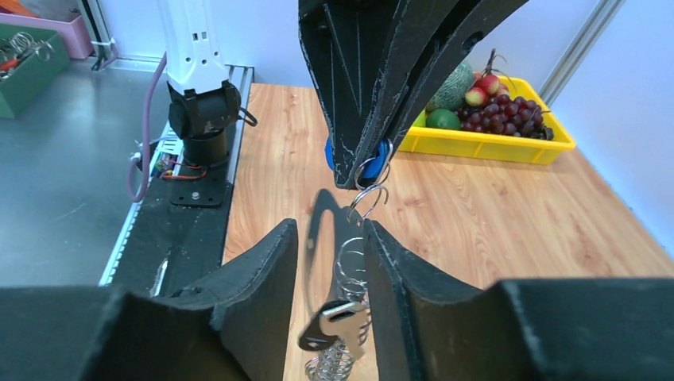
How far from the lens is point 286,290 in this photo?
11.4 centimetres

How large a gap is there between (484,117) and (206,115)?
0.484m

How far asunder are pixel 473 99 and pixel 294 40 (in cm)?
39.1

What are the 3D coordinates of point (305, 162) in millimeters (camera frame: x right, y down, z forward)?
(-48, -45, 584)

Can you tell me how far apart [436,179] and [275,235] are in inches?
20.51

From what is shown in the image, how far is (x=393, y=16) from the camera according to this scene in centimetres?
11.8

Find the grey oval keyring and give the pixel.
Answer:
[312,238]

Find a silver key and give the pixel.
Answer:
(344, 321)

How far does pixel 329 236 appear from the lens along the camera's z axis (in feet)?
1.593

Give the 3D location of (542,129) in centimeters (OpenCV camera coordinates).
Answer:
(40.3, -11.3, 65.2)

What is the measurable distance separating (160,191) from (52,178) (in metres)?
0.148

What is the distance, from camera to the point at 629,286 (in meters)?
0.034

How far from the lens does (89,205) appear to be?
1.501 ft

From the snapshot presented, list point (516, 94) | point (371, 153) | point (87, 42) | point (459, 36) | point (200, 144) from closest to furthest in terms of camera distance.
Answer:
point (459, 36), point (371, 153), point (200, 144), point (87, 42), point (516, 94)

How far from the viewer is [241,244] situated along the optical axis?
0.455 m

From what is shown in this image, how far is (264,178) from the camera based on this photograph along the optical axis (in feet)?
1.788

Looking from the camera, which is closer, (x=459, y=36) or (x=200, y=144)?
(x=459, y=36)

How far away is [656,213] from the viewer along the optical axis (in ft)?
1.991
